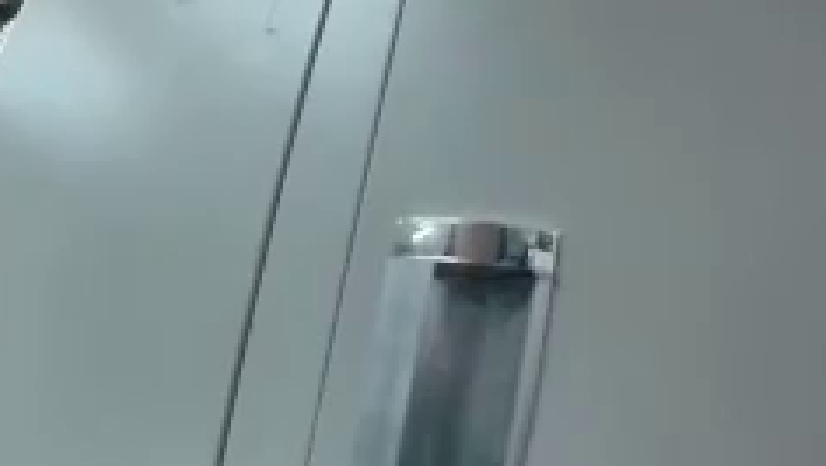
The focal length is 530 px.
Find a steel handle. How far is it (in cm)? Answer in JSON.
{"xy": [467, 369], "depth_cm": 12.5}
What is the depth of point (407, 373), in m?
0.131
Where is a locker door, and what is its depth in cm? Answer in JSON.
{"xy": [799, 317], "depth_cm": 9.4}
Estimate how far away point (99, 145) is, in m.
0.220
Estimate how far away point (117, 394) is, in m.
0.178
